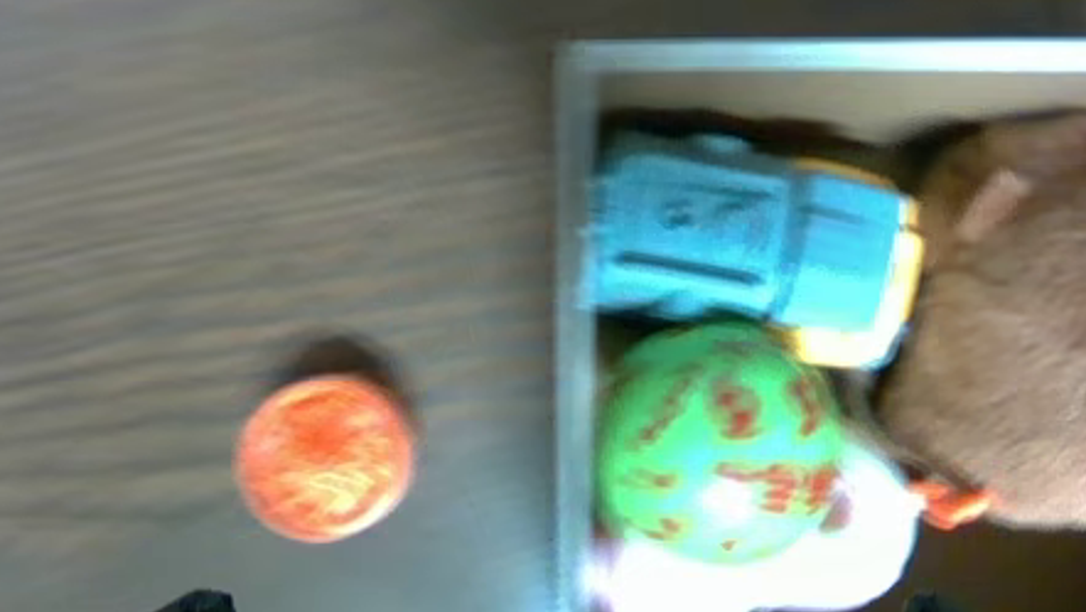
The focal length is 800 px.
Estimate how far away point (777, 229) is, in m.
0.205
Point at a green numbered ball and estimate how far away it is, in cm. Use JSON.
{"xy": [723, 438], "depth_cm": 18.7}
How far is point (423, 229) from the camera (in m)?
0.276
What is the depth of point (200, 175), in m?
0.277
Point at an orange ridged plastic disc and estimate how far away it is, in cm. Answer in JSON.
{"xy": [325, 453], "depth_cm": 25.5}
